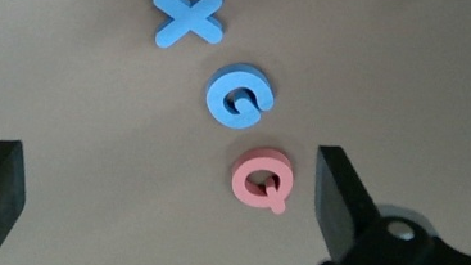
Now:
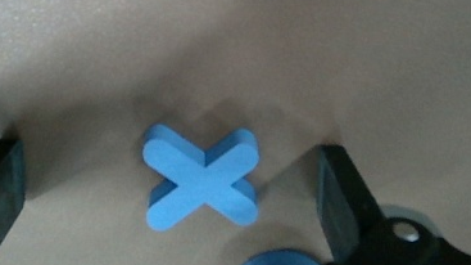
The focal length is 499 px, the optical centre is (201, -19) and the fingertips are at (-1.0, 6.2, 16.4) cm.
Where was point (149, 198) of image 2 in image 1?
[157, 28]
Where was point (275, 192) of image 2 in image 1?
[233, 25]
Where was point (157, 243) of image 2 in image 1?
[162, 58]
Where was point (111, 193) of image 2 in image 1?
[134, 27]
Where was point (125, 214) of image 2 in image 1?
[142, 40]
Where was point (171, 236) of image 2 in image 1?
[170, 51]
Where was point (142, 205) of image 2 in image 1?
[153, 33]
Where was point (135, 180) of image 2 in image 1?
[148, 18]
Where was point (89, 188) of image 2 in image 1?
[120, 24]
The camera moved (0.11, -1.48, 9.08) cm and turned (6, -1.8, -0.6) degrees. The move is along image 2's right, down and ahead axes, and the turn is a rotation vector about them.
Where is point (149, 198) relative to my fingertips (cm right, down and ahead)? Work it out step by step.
Same point in image 1: (157, 28)
Lens distortion: small
Corrected for the turn = (157, 28) rotated by (-6, 1.8, 0.6) degrees = (171, 81)
Shift in y = 81 - 198 = -117 px
Pixels from centre = 81 - (-19) = 100 px
Depth = (focal length × move down - pixels from centre × move ahead) / shift = (499 × (-1.48) - 100 × 9.08) / (-117) = (-738.52 - 908) / (-117) = -1646.52 / (-117) = 14.1 cm
Right of the camera = (x - centre x) × depth / focal length = (149 - 201) × 14.1 / 499 = -1.5 cm
Down from the camera = (y - centre y) × depth / focal length = (198 - (-19)) × 14.1 / 499 = 6.1 cm
Offset = (right, down, depth) - fingertips = (-1.5, 6.1, 14.1) - (-1.0, 6.2, 16.4) = (-0.5, -0.1, -2.3) cm
Is that point where the fingertips would close? yes
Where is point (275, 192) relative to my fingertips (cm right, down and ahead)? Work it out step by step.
Same point in image 1: (233, 25)
Lens distortion: small
Corrected for the turn = (233, 25) rotated by (-6, 1.8, 0.6) degrees = (249, 79)
Shift in y = 79 - 192 = -113 px
Pixels from centre = 79 - (-19) = 98 px
Depth = (focal length × move down - pixels from centre × move ahead) / shift = (499 × (-1.48) - 98 × 9.08) / (-113) = (-738.52 - 889.84) / (-113) = -1628.36 / (-113) = 14.4 cm
Right of the camera = (x - centre x) × depth / focal length = (275 - 201) × 14.4 / 499 = 2.1 cm
Down from the camera = (y - centre y) × depth / focal length = (192 - (-19)) × 14.4 / 499 = 6.1 cm
Offset = (right, down, depth) - fingertips = (2.1, 6.1, 14.4) - (-1.0, 6.2, 16.4) = (3.1, -0.1, -2.0) cm
Is that point where the fingertips would close? maybe
